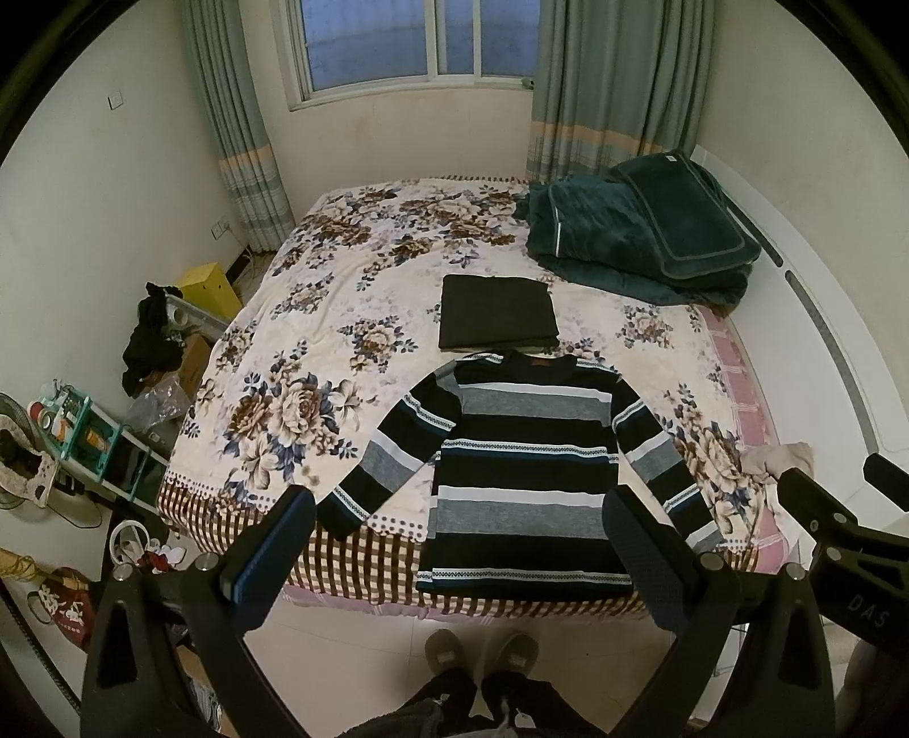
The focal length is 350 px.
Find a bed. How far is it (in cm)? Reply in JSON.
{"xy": [353, 272], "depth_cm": 109.9}
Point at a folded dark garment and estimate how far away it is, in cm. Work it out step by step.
Position in the image: (497, 311)
Opposite edges: (440, 313), (555, 315)
Apparent size = sqrt((555 - 440)^2 + (315 - 313)^2) = 115 px
Actual size ≈ 30.9 cm
Depth = focal length * actual size / apparent size = 350 * 30.9 / 115 = 94.0 cm
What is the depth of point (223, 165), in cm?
136.7
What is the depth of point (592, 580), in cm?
57.0
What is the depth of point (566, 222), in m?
1.025
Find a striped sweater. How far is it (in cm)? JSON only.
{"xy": [523, 460], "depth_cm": 72.5}
